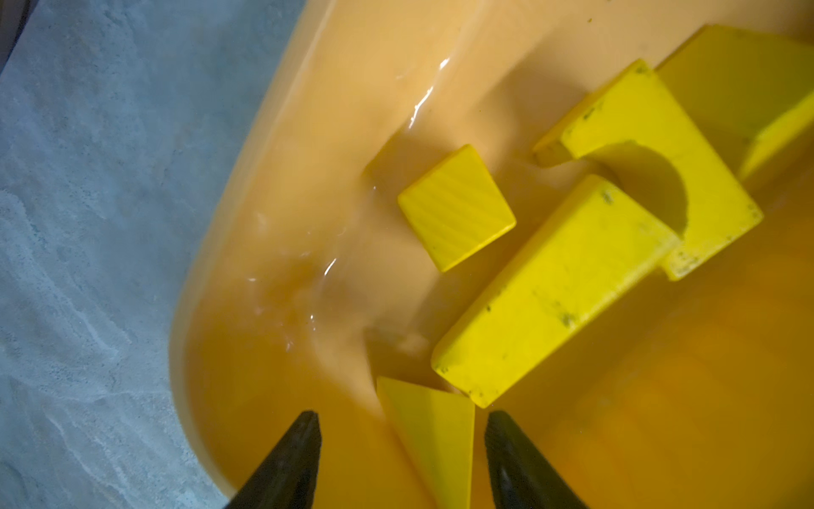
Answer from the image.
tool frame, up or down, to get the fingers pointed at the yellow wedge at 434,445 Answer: down
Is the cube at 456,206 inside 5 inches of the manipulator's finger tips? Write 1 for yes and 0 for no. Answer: 1
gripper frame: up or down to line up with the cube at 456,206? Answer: up
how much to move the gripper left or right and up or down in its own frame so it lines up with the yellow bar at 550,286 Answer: 53 millimeters right and 34 millimeters up
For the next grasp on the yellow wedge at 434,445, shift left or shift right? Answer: right
